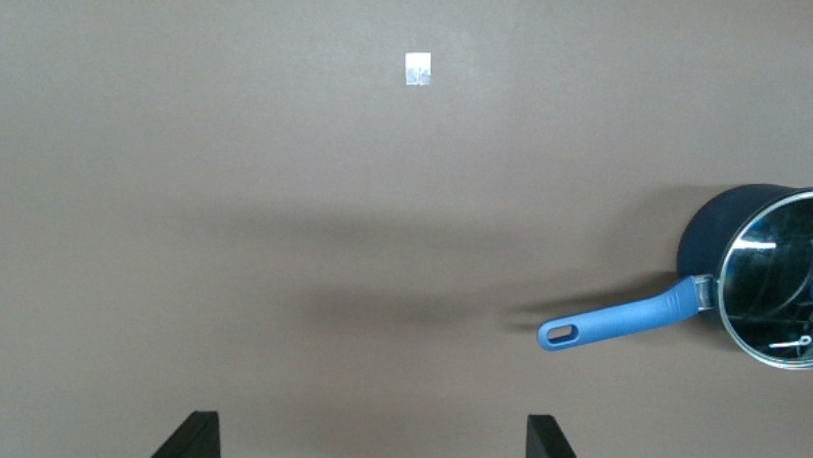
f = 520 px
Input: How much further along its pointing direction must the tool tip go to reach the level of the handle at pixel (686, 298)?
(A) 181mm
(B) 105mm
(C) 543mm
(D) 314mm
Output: D
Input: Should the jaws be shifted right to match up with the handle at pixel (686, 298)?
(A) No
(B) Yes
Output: B
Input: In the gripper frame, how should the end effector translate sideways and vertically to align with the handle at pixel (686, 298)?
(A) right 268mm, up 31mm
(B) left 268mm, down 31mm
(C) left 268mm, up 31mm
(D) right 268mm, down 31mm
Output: D
